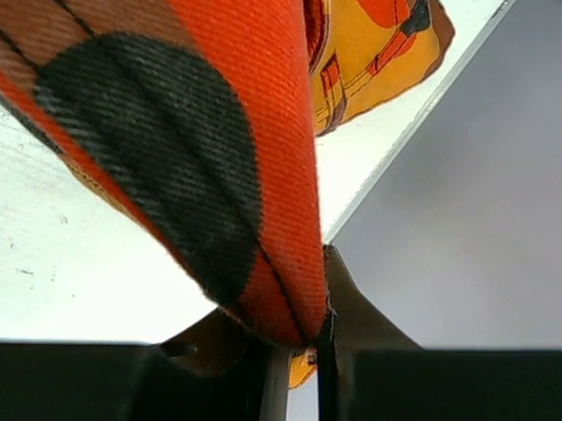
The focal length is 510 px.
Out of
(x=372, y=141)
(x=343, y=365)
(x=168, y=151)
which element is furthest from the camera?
(x=372, y=141)

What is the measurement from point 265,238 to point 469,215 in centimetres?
26.4

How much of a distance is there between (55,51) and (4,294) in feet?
0.866

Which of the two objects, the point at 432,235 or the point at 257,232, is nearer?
the point at 257,232

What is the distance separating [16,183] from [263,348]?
21.9 centimetres

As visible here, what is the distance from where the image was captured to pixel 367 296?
35.1cm

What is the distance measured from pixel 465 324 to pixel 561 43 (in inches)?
7.08

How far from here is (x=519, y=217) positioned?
28.3 centimetres

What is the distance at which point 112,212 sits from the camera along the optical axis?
282mm

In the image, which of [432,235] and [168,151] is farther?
[432,235]

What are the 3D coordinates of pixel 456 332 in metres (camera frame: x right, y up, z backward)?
(0.102, -0.071, -0.292)

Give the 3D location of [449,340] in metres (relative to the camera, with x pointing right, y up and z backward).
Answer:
(0.099, -0.076, -0.294)

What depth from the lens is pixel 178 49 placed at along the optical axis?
65mm

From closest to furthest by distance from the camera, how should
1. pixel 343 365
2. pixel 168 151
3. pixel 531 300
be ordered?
pixel 343 365, pixel 168 151, pixel 531 300

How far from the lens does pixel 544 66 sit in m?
0.298

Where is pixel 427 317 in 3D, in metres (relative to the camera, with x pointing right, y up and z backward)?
(0.091, -0.066, -0.311)

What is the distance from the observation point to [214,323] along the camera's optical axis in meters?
0.090

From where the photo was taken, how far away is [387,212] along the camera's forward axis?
35.6 cm

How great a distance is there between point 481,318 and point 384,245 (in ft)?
0.291

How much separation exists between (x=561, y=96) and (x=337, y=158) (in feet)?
0.451

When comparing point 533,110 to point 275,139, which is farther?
point 533,110

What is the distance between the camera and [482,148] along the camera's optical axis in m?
0.315

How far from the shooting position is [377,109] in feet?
0.997
